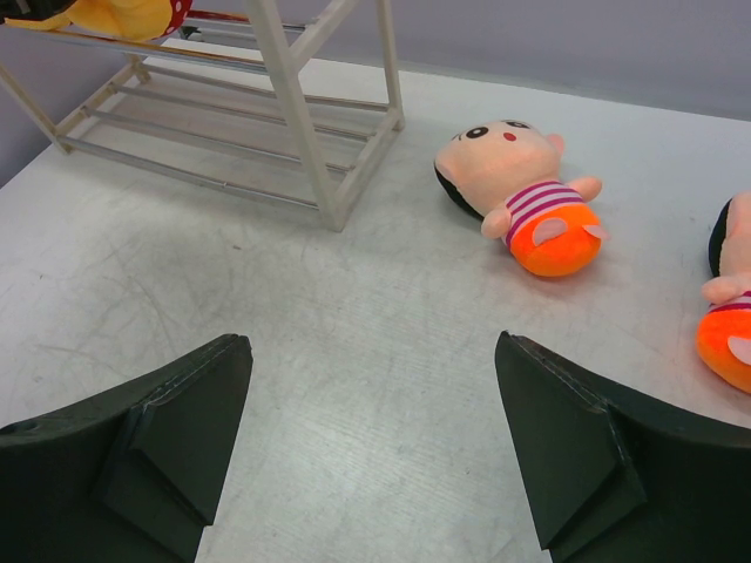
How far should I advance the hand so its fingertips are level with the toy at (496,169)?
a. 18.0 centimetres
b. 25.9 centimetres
b
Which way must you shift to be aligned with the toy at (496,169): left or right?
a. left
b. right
b
